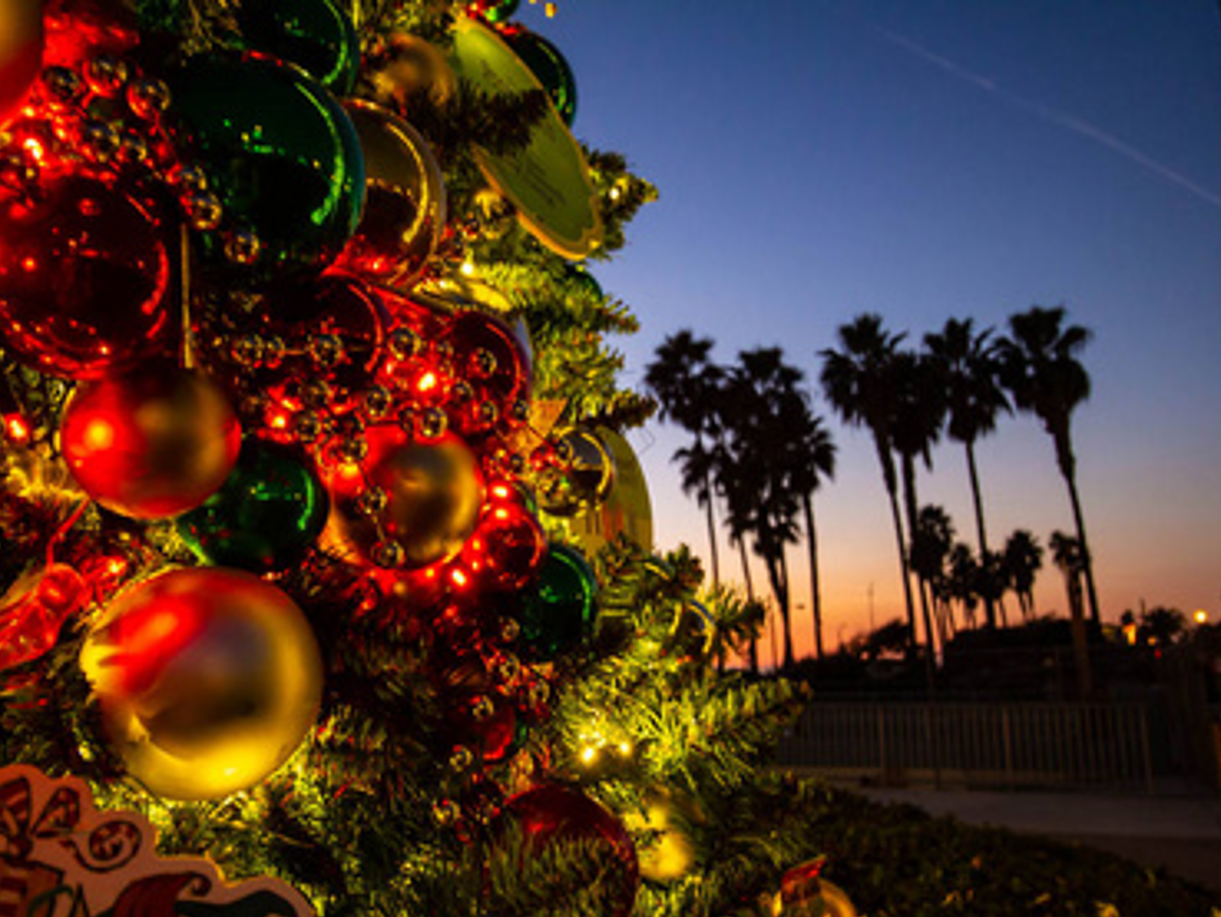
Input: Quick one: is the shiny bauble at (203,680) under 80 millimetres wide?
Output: nope
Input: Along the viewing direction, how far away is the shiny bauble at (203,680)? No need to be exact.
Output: 514 millimetres
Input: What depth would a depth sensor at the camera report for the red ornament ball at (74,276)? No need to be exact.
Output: 479 millimetres
